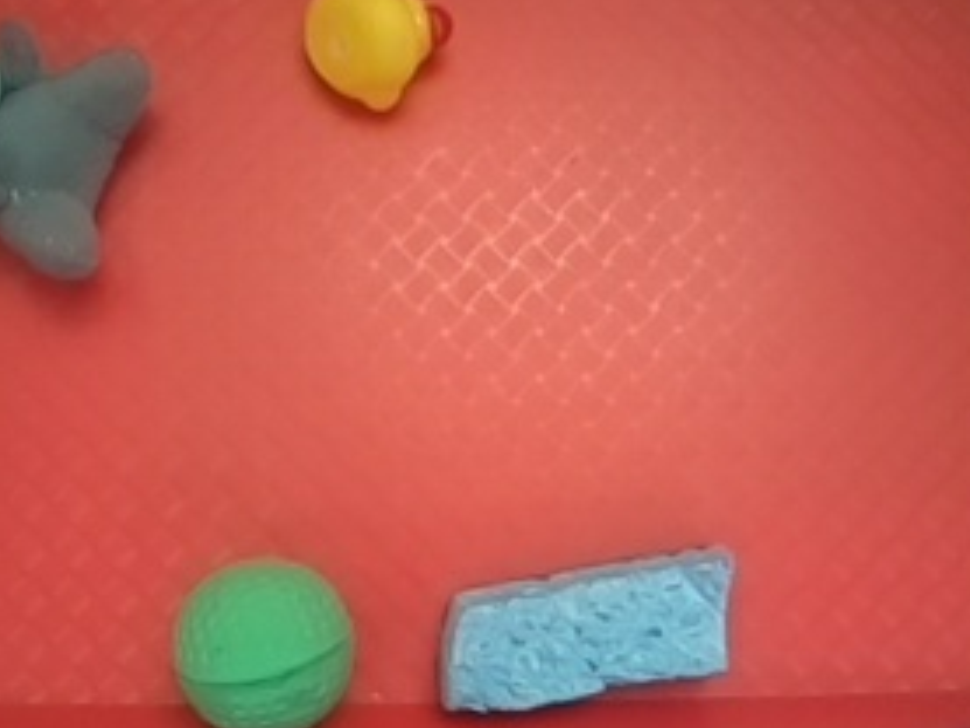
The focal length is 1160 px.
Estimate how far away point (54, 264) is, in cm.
25.5
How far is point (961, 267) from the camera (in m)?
0.289
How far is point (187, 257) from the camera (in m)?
0.287
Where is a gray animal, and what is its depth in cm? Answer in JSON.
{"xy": [5, 152], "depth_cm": 25.5}
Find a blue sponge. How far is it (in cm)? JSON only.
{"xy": [586, 631], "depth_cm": 25.8}
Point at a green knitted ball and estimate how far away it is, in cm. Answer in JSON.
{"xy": [264, 645], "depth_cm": 24.8}
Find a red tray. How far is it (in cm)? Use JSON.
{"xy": [449, 726], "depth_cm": 26.6}
